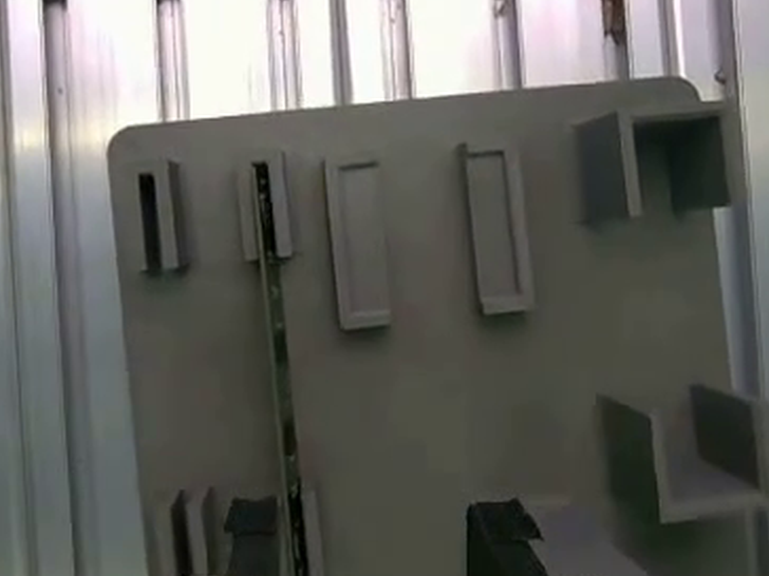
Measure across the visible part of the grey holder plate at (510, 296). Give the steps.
Actual size ≈ 20.5 cm
Edges: (139, 433), (727, 374)
Apparent size = √((727 - 139)² + (433 - 374)²) = 591 px
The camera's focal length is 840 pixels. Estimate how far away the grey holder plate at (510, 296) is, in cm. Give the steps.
Depth = focal length × actual size / apparent size = 840 × 20.5 / 591 = 29.1 cm
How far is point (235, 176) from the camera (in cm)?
28.6
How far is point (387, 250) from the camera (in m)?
0.287
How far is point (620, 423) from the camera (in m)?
0.277
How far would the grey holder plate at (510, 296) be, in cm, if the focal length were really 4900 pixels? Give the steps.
Depth = focal length × actual size / apparent size = 4900 × 20.5 / 591 = 170.0 cm
